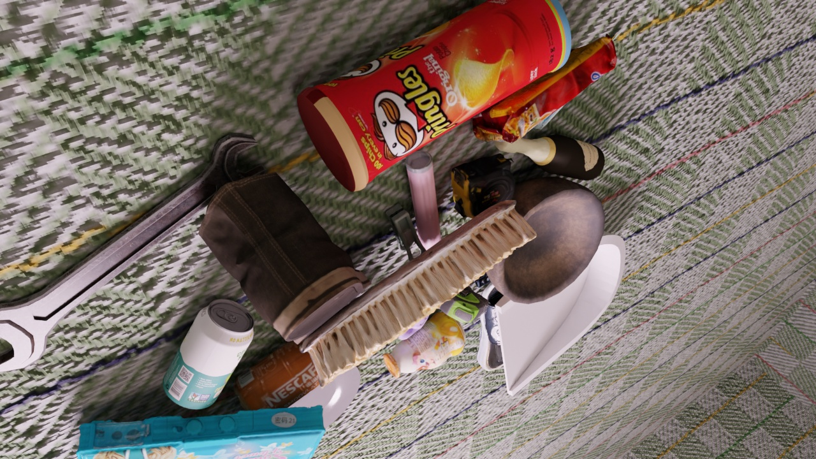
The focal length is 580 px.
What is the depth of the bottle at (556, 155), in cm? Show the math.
Opposite edges: (495, 142), (602, 169)
Actual size parallel to the image plane ≈ 12.6 cm
Apparent size = √((602 − 495)² + (169 − 142)²) = 110 px
Depth = focal length × actual size / apparent size = 580 × 12.6 / 110 = 66.4 cm
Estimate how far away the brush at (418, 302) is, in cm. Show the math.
Opposite edges: (313, 363), (521, 215)
Actual size parallel to the image plane ≈ 26.2 cm
Apparent size = √((521 − 313)² + (363 − 215)²) = 255 px
Depth = focal length × actual size / apparent size = 580 × 26.2 / 255 = 59.6 cm
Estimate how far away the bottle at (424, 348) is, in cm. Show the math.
Opposite edges: (394, 377), (459, 323)
Actual size parallel to the image plane ≈ 11.2 cm
Apparent size = √((459 − 394)² + (377 − 323)²) = 85 px
Depth = focal length × actual size / apparent size = 580 × 11.2 / 85 = 76.4 cm
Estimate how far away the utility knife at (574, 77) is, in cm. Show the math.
Opposite edges: (529, 120), (615, 50)
Actual size parallel to the image plane ≈ 12.1 cm
Apparent size = √((615 − 529)² + (120 − 50)²) = 111 px
Depth = focal length × actual size / apparent size = 580 × 12.1 / 111 = 63.2 cm
